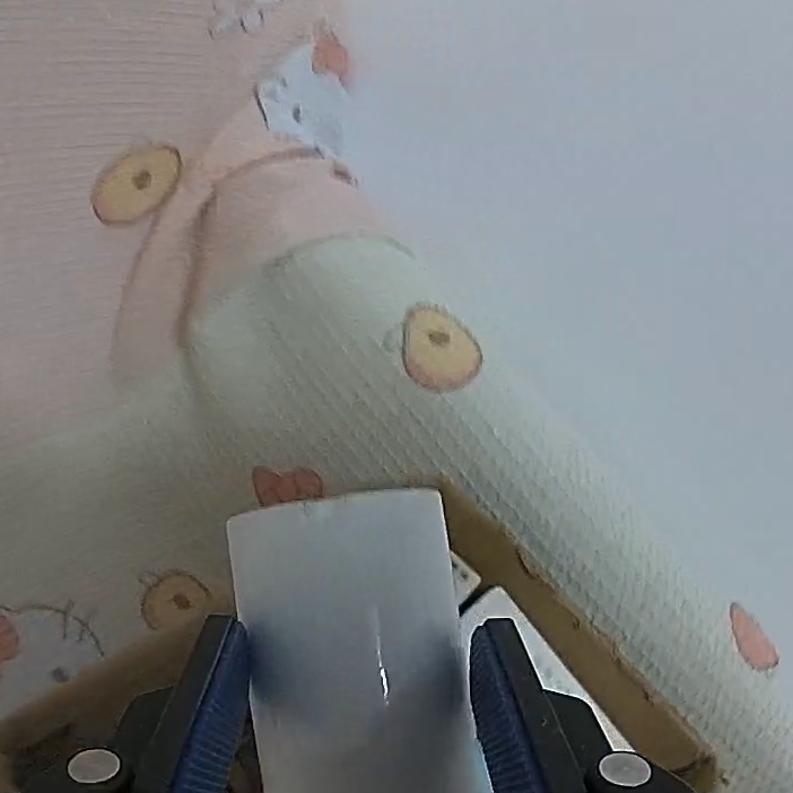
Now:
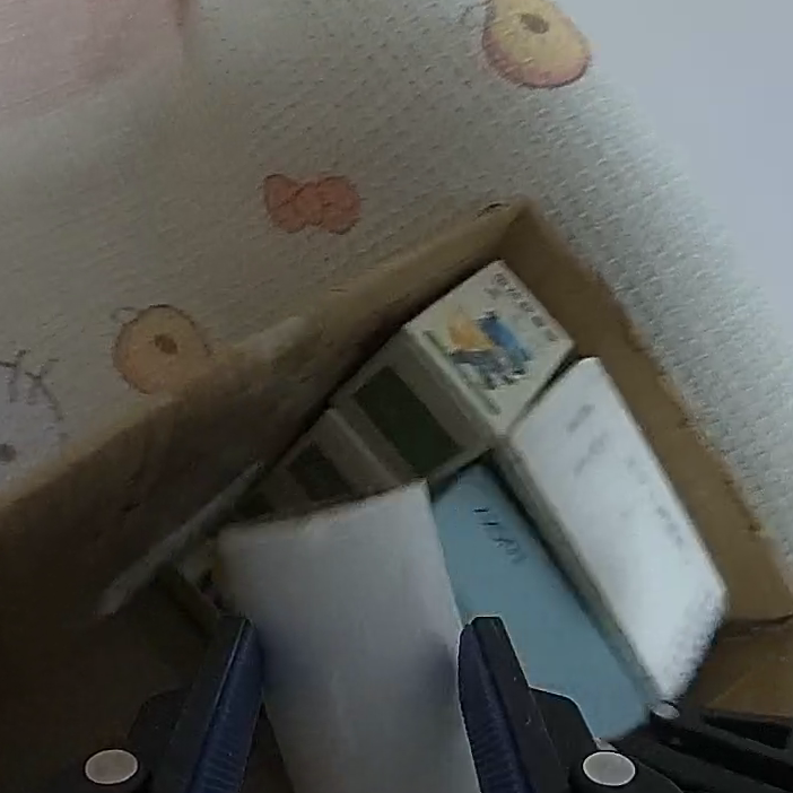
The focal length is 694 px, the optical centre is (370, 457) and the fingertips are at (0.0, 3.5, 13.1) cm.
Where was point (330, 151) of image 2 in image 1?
[299, 448]
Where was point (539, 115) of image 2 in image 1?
[445, 411]
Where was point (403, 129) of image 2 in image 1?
[350, 429]
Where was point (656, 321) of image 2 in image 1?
[548, 552]
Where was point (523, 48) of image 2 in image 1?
[431, 358]
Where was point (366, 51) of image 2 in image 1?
[319, 368]
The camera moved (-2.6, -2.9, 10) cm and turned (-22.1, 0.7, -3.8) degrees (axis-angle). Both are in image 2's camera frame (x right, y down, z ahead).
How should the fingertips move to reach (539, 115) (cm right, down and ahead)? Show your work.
In image 1: (445, 411)
Lens distortion: too large to triangulate
Estimated depth ≈ 26.3 cm
Right of the camera ≈ 7.2 cm
Down from the camera ≈ -14.5 cm
From the fingertips = (right, down, depth) − fingertips = (7.2, -14.5, 26.3) − (0.0, 3.5, 13.1) = (7.2, -18.0, 13.2) cm
Between the fingers? no
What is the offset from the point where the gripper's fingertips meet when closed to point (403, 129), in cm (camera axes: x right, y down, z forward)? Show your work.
In image 1: (350, 429)
Lens distortion: too large to triangulate
Estimated depth ≈ 29.3 cm
Right of the camera ≈ 1.5 cm
Down from the camera ≈ -15.1 cm
From the fingertips = (right, down, depth) − fingertips = (1.5, -15.1, 29.3) − (0.0, 3.5, 13.1) = (1.5, -18.6, 16.2) cm
Between the fingers? no
